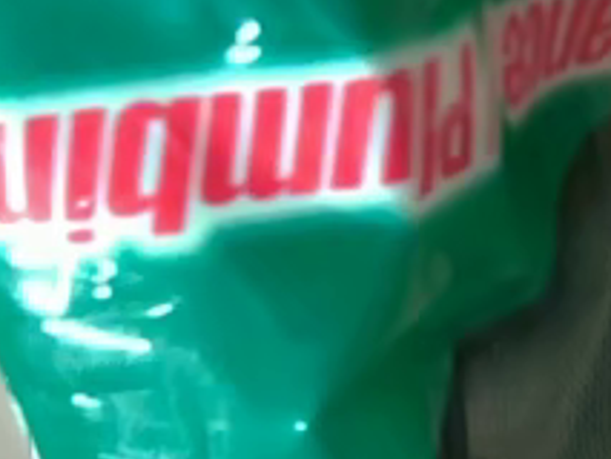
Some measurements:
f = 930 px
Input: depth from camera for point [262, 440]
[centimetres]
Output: 6.8
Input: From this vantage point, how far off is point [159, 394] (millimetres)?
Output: 69
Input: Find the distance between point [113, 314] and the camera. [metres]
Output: 0.067
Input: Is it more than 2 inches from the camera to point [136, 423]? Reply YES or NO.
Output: YES
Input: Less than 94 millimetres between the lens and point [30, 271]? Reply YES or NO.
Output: YES
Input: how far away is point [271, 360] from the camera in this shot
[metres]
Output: 0.067
